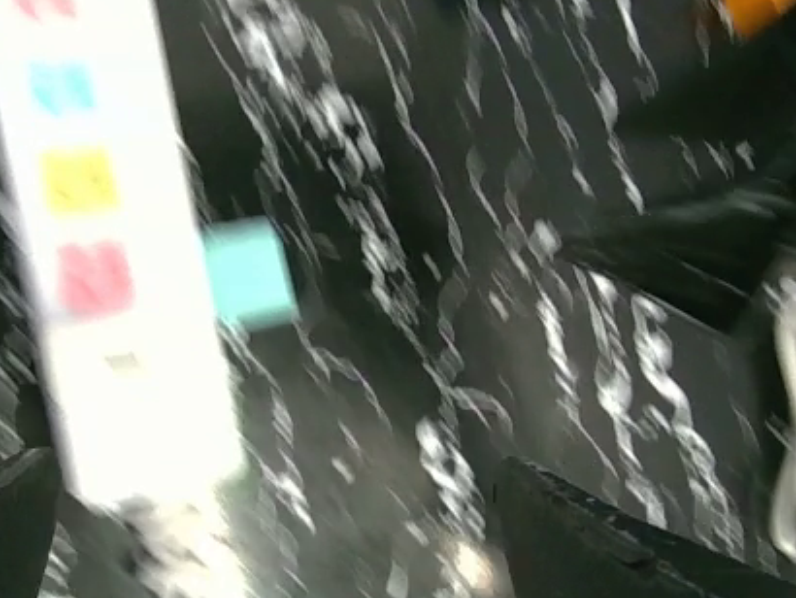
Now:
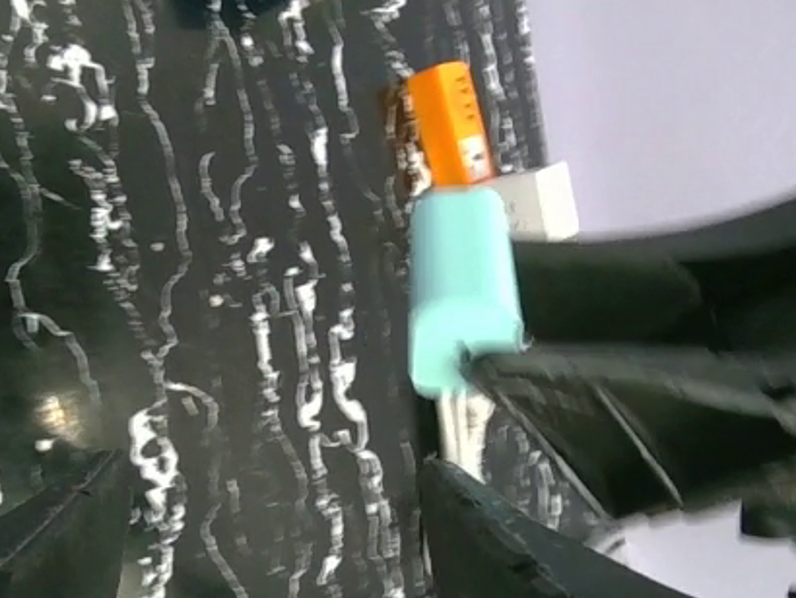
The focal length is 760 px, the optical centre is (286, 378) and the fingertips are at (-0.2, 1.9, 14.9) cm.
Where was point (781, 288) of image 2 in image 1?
out of view
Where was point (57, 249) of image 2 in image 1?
[334, 287]
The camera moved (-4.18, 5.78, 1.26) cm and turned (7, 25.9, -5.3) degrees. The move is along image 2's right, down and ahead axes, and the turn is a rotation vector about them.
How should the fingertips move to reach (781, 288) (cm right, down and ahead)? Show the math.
In image 1: out of view, so can't triangulate
Depth by eye ≈ 23.6 cm
Right of the camera ≈ 15.6 cm
Down from the camera ≈ -2.8 cm
From the fingertips = (right, down, depth) - fingertips = (15.6, -2.8, 23.6) - (-0.2, 1.9, 14.9) = (15.8, -4.7, 8.7) cm
Between the fingers? no
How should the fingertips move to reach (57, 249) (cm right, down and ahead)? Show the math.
In image 1: (334, 287)
Lens distortion: small
With the camera's turn undone = (334, 287) rotated by (-7, -25.9, 5.3) degrees = (-20, 367)
Parallax in y = 367 - 249 = 118 px
Pixels from centre = 367 - 378 = -11 px
Depth = (focal length × move down - pixels from centre × move ahead) / parallax = (760 × 5.78 - (-11) × 1.26) / 118 = (4392.8 - (-13.86)) / 118 = 4406.66 / 118 = 37.3 cm
Right of the camera = (x - centre x) × depth / focal length = (57 - 286) × 37.3 / 760 = -11.2 cm
Down from the camera = (y - centre y) × depth / focal length = (249 - 378) × 37.3 / 760 = -6.3 cm
From the fingertips = (right, down, depth) - fingertips = (-11.2, -6.3, 37.3) - (-0.2, 1.9, 14.9) = (-11.0, -8.2, 22.4) cm
Between the fingers? no
